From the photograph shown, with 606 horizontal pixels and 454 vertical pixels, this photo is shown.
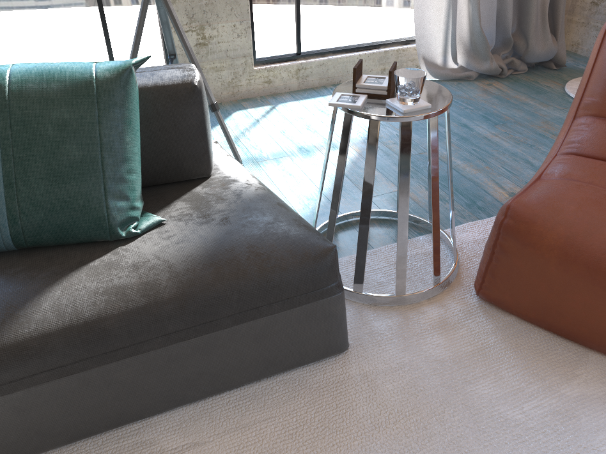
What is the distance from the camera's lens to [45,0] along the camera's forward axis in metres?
2.83

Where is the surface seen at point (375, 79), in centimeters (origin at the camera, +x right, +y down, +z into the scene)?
(22, -45, 173)

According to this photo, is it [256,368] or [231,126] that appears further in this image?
[231,126]

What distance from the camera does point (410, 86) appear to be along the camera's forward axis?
1558 millimetres

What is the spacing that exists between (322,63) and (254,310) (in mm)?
2412

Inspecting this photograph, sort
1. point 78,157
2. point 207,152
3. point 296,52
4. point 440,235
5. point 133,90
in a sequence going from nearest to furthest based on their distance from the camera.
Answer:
point 78,157
point 133,90
point 207,152
point 440,235
point 296,52

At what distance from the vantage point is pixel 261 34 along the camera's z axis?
3.34 metres

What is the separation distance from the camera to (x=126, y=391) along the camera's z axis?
139 cm

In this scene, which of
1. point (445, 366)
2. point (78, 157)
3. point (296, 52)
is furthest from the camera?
point (296, 52)

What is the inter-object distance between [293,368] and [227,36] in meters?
2.21

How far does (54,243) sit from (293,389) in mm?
726

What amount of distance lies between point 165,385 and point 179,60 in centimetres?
220

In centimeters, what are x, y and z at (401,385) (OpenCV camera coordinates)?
(27, 43, 154)

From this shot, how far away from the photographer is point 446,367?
1.59 m

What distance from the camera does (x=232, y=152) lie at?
8.56 ft

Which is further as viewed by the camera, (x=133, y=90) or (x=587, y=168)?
(x=587, y=168)

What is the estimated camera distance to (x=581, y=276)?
155cm

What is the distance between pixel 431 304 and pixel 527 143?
4.56ft

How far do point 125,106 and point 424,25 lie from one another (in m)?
2.55

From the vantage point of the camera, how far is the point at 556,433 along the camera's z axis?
4.57 feet

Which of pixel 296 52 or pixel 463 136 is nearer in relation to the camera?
pixel 463 136

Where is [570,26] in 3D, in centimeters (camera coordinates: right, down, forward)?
(192, -144, 406)

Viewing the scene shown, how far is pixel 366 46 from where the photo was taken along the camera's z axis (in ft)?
11.9
